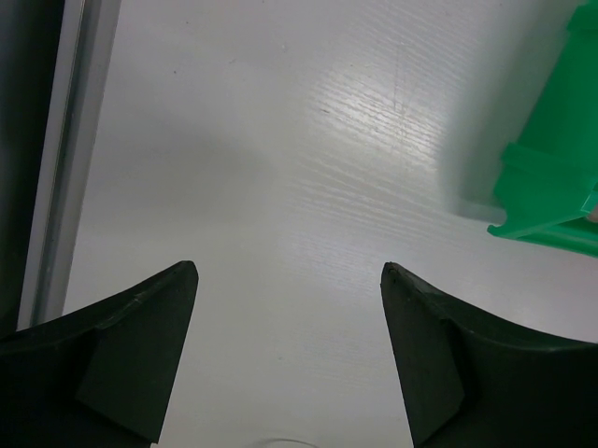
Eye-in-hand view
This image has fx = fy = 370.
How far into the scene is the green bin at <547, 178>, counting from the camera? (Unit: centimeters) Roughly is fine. ~23 centimeters.
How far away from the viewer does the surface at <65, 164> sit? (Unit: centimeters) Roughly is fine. ~22 centimeters.
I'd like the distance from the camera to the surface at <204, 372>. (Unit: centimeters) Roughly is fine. ~30 centimeters.
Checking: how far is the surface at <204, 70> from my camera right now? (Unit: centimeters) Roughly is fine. ~21 centimeters.
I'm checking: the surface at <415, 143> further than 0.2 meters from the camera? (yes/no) Yes.
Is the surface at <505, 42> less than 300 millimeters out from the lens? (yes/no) Yes.
